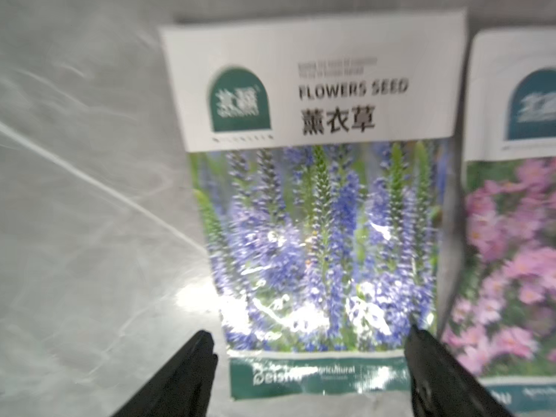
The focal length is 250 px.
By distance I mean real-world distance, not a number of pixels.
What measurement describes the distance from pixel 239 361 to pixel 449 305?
0.12 m

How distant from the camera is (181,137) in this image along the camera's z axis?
0.385 ft

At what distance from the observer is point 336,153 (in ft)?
0.36

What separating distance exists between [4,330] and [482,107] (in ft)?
0.92

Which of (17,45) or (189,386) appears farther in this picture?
(17,45)

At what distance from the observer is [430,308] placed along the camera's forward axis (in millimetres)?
125

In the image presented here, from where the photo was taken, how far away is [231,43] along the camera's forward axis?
0.10 metres

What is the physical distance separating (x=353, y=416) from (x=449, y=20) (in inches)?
7.82

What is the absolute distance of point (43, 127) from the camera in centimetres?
12.6

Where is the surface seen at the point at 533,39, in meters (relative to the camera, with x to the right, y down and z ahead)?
(0.097, -0.060, 0.085)

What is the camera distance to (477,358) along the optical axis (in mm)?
125

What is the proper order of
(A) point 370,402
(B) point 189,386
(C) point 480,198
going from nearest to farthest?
(B) point 189,386 → (C) point 480,198 → (A) point 370,402

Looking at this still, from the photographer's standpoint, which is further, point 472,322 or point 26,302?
point 26,302

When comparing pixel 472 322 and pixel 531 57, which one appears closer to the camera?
pixel 531 57

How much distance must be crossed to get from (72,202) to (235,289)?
0.301ft

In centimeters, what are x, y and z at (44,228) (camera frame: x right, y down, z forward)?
(-12.1, 1.0, 14.3)

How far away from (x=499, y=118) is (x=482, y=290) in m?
0.08

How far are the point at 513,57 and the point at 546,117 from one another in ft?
0.09

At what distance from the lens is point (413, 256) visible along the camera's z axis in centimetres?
11.8

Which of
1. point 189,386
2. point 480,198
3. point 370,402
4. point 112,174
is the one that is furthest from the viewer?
point 370,402

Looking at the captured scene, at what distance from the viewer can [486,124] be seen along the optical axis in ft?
0.32

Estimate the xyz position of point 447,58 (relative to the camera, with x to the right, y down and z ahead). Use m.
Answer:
(0.067, -0.055, 0.092)

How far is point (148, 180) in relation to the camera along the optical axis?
12.6 centimetres
